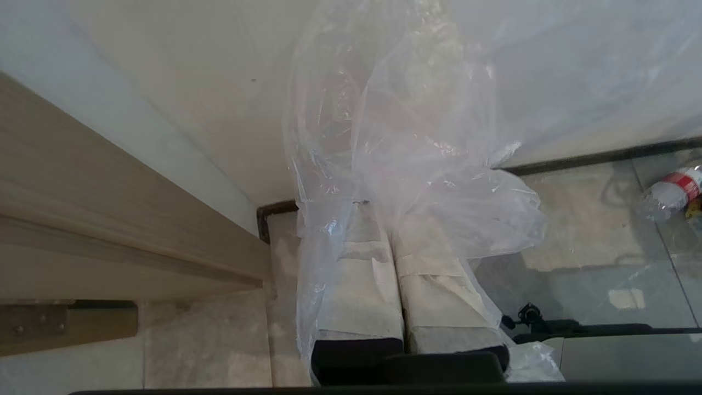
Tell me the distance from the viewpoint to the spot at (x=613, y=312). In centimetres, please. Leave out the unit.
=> 68.9
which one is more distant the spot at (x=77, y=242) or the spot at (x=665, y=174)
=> spot at (x=665, y=174)
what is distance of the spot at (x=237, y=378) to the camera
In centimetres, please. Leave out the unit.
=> 66.5
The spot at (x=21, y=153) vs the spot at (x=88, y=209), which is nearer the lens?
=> spot at (x=21, y=153)
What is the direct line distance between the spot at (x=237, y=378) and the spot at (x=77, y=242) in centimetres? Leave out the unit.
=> 51.6
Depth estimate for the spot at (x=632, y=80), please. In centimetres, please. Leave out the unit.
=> 46.8
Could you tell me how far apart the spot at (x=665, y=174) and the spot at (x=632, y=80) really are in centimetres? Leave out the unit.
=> 43.7
